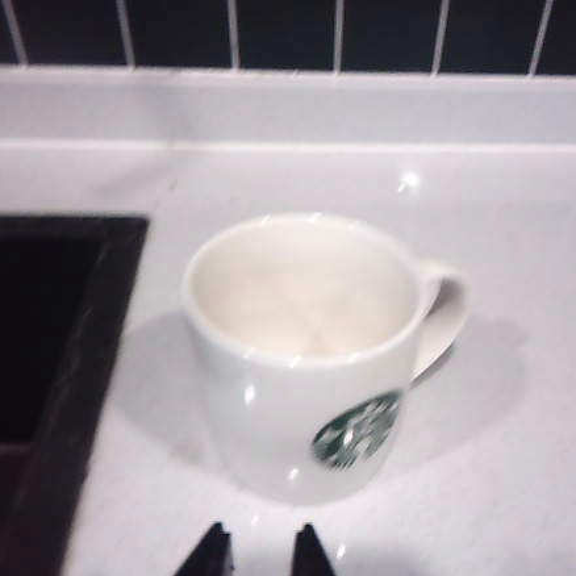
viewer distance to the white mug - 276 mm
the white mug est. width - 89 mm
